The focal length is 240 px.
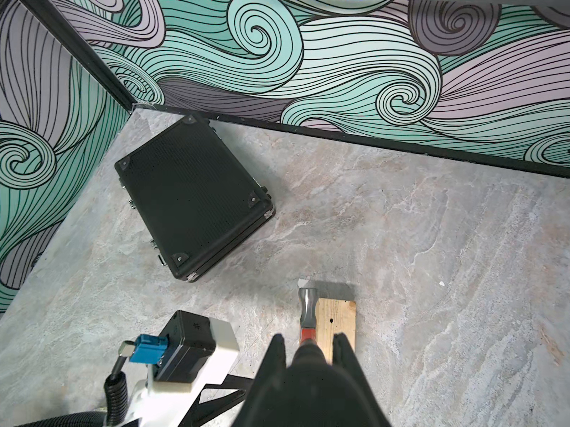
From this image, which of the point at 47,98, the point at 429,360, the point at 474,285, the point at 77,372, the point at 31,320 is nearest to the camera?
the point at 429,360

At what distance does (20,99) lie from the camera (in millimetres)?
538

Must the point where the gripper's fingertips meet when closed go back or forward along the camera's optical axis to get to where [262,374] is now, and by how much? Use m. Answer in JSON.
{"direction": "back", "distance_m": 0.022}

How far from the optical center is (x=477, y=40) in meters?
0.337

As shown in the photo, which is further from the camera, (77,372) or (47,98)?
(47,98)

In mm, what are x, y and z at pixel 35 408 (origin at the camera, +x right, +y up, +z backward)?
(-418, -306, -447)

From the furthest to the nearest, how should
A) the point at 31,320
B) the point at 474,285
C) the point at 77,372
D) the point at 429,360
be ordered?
1. the point at 31,320
2. the point at 77,372
3. the point at 474,285
4. the point at 429,360

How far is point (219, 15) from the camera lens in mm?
440

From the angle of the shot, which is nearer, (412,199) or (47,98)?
(412,199)

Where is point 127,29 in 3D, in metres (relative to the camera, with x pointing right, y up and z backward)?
(-0.331, 0.363, -0.534)

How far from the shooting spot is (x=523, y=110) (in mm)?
398

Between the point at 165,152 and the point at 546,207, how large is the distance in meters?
0.780

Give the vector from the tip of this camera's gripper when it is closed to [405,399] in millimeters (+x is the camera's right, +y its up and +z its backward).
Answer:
(177, -217, -260)

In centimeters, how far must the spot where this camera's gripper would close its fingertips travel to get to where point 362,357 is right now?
35.7

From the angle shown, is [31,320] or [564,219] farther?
[31,320]

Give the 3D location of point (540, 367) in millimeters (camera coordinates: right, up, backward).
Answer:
(399, -225, -342)

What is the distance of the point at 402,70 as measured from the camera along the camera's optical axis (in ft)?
1.355

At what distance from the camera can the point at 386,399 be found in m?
0.360

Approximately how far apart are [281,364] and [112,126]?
0.836 m

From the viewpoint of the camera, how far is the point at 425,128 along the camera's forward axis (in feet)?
1.639

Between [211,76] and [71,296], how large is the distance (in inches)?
20.35

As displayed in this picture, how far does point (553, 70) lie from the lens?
0.333m

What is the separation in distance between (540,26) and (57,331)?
0.914 m

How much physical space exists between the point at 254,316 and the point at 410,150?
18.60 inches

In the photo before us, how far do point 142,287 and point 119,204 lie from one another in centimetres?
20.1

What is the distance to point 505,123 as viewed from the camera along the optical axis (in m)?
0.430

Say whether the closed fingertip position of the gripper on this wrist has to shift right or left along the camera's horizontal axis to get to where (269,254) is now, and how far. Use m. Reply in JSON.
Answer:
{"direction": "left", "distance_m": 0.037}
